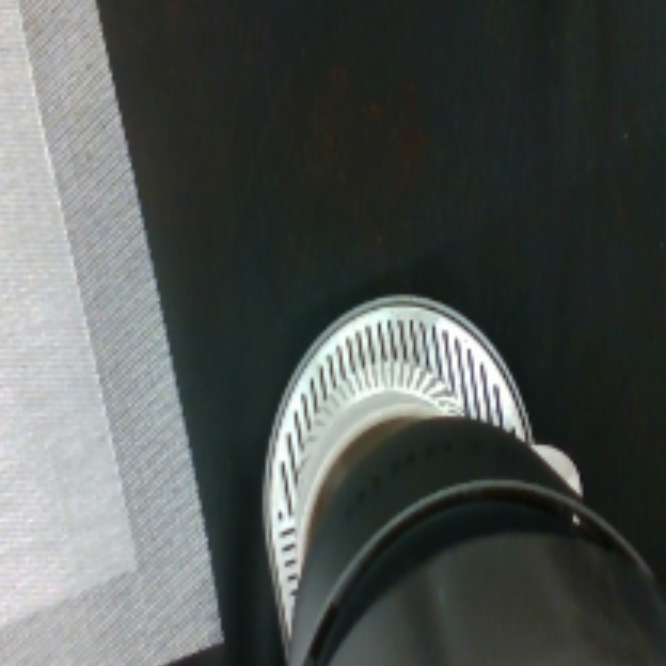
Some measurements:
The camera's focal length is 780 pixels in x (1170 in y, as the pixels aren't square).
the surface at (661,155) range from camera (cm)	44
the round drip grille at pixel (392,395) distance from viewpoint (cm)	39
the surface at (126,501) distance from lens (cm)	45
